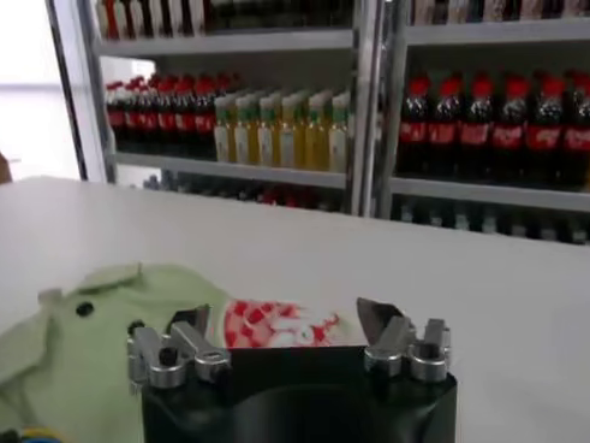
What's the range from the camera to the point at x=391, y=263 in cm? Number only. 50.4
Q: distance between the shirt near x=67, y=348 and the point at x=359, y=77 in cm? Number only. 81.2
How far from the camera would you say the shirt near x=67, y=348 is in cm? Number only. 33.7
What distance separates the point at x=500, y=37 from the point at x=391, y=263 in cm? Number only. 67.9
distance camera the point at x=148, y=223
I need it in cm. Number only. 62.5
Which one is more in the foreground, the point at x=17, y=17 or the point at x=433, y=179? point at x=433, y=179
